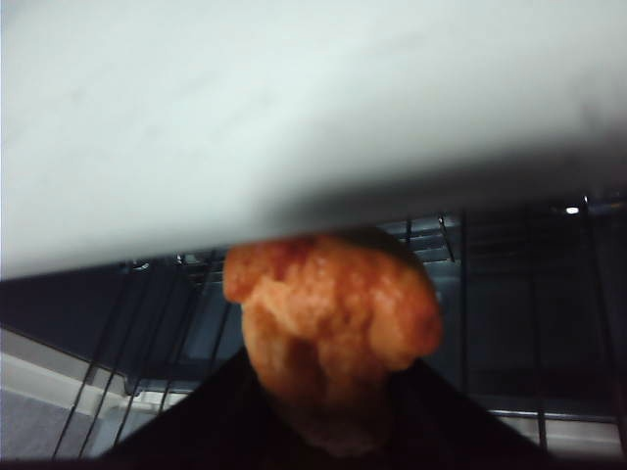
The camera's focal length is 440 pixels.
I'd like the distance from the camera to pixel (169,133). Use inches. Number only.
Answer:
2.8
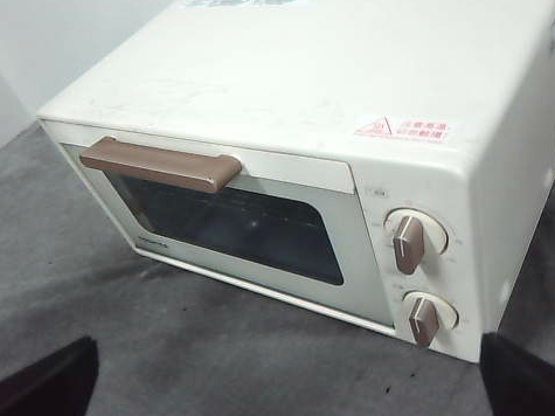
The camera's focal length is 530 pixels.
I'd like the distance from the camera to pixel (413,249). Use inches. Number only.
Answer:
11.0
